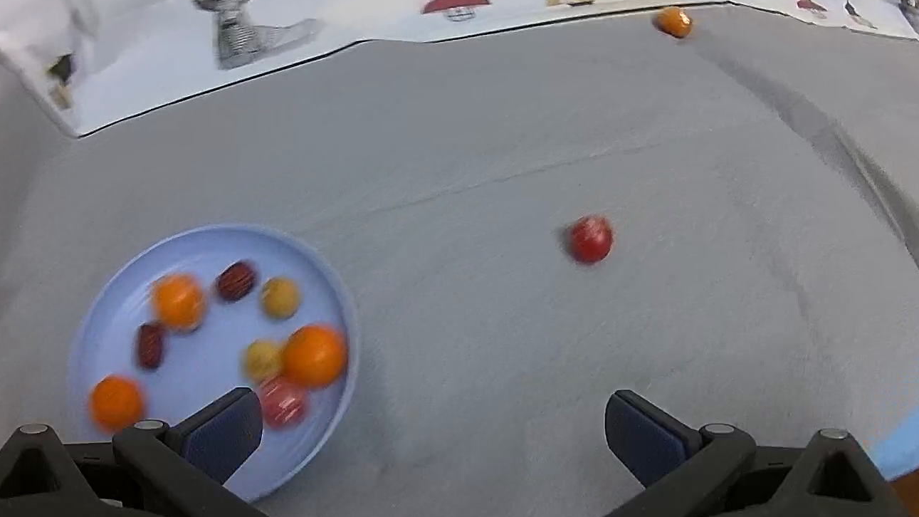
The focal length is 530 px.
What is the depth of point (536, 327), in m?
0.337
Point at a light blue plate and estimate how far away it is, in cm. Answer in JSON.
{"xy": [201, 364], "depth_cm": 31.4}
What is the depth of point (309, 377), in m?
0.294
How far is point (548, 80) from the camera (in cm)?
48.0
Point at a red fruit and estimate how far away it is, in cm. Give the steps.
Location: (593, 236)
Opposite edges: (587, 216), (595, 262)
Size in pixels = √((595 − 587)² + (262 − 216)²) = 47 px
Actual size ≈ 3.3 cm
Depth = focal length × actual size ÷ size in pixels = 530 × 3.3 ÷ 47 = 37.2 cm
